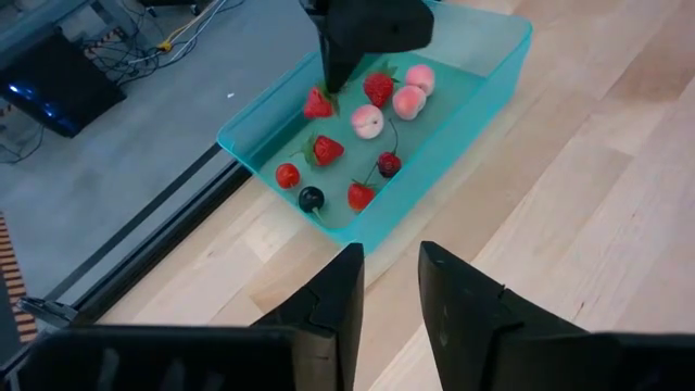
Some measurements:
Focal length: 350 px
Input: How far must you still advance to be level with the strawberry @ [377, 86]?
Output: 29.7 cm
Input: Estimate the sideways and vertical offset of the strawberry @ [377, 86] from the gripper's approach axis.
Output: 1.7 cm right, 4.1 cm up
